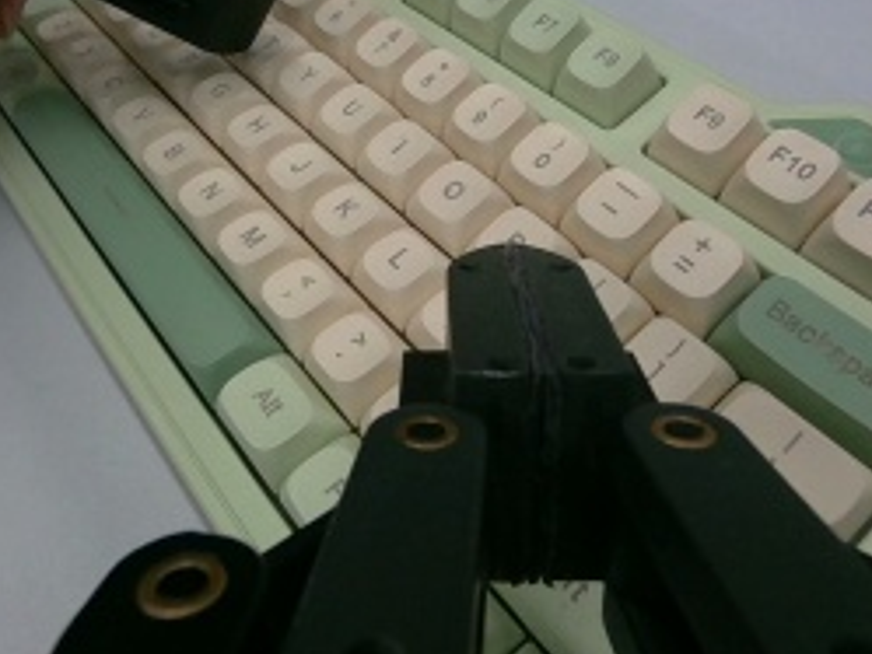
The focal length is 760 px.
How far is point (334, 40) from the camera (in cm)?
19.7
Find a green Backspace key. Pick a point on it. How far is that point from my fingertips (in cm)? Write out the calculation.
Where the fingertips would meet: at (500, 302), depth ≈ 11.2 cm
Green Backspace key: at (838, 351), depth ≈ 12.3 cm
Ahead = object depth - fingertip depth = 12.3 - 11.2 = 1.1 cm
Right of the fingertips ≈ 5.6 cm
Down from the fingertips ≈ 0.9 cm
Straight-line distance = √(ahead² + right² + down²) = √(1.1² + 5.6² + 0.9²) = 5.8 cm
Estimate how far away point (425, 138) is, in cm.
17.0
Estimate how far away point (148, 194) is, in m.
0.181
